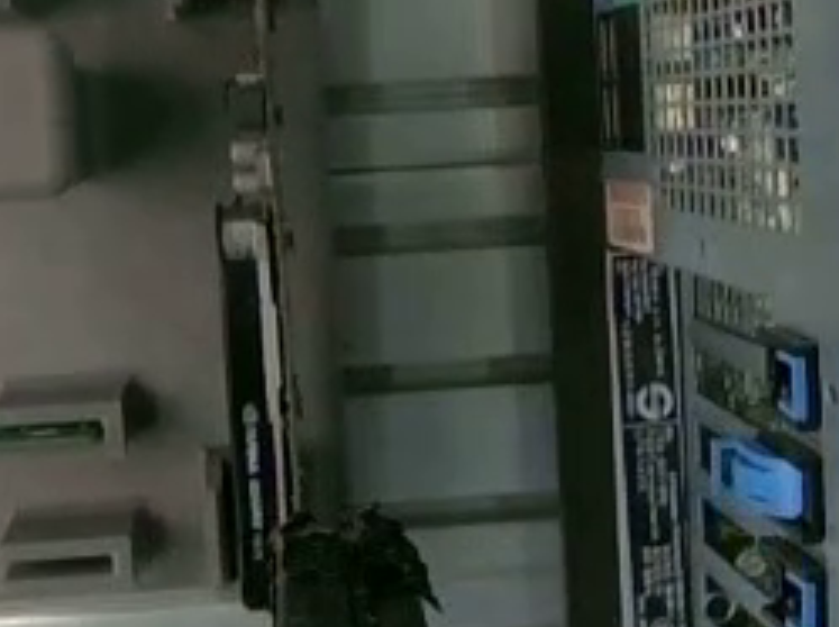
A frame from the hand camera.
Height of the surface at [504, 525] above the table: 0.00 metres
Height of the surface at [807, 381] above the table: 0.15 metres
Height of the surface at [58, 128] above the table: 0.15 metres
